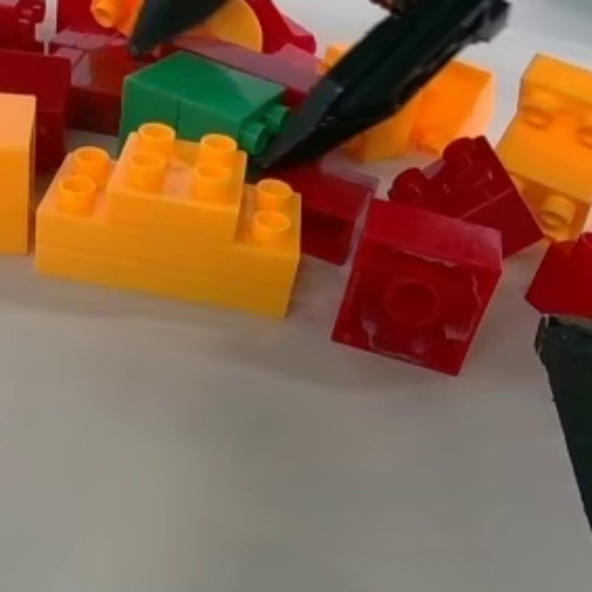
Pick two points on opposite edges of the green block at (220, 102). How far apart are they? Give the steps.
Actual span: about 4.7 cm
Edges: (122, 92), (288, 110)
Span in the image = sqrt((288 - 122)^2 + (110 - 92)^2) = 167 px
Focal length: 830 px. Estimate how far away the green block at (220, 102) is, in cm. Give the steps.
Distance = focal length * actual span / span in the image = 830 * 4.7 / 167 = 23.4 cm
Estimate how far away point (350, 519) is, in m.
0.154
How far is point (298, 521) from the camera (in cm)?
15.2
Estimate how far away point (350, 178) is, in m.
0.232
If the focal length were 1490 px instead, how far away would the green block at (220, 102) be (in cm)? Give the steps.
Distance = focal length * actual span / span in the image = 1490 * 4.7 / 167 = 41.9 cm
